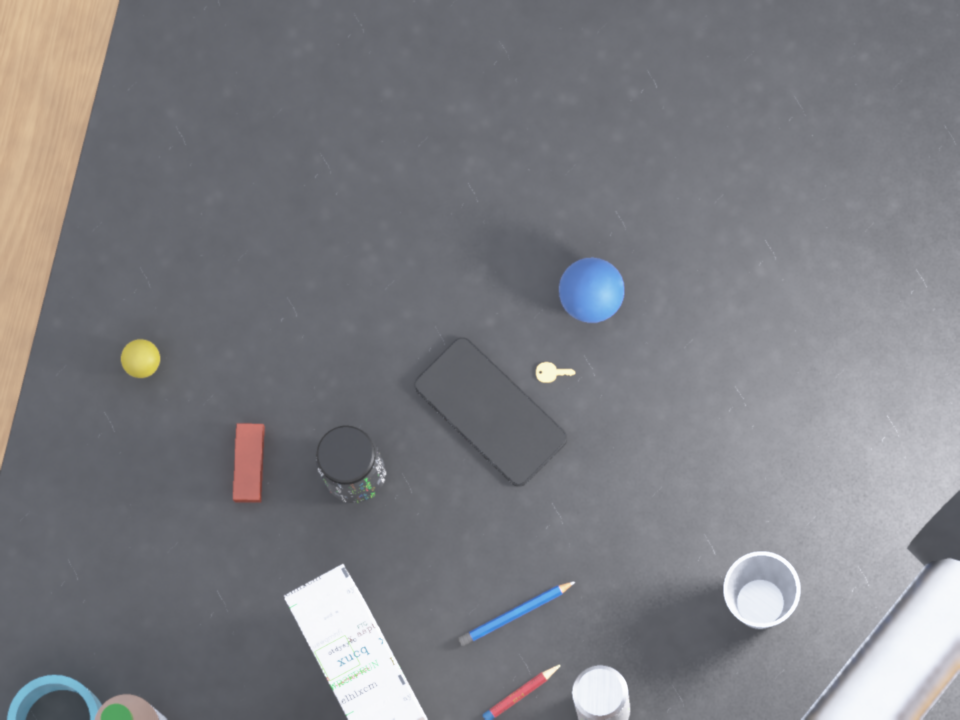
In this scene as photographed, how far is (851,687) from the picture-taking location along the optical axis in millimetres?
3025

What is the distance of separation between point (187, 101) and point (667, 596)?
28.74 inches

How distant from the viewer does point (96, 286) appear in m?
3.556

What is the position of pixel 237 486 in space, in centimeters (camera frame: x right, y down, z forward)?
(-24.8, 12.9, 348.3)

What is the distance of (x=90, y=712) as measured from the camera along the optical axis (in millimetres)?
3405

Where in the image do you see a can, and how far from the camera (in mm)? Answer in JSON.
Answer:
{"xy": [601, 695], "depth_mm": 3291}

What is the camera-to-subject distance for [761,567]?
340.0cm

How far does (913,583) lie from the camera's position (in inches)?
121.13

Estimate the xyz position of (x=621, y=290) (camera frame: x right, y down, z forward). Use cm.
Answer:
(14.4, -7.1, 347.4)

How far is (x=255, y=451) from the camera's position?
11.450 ft

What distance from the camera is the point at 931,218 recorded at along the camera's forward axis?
351.9 cm

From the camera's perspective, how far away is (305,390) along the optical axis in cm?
351.7

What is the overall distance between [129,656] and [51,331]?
13.90 inches

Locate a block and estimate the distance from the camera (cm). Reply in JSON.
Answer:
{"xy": [248, 463], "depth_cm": 348.7}

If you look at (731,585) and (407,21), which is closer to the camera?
(731,585)

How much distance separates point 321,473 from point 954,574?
68.8 centimetres

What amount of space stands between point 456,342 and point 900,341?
0.455 meters
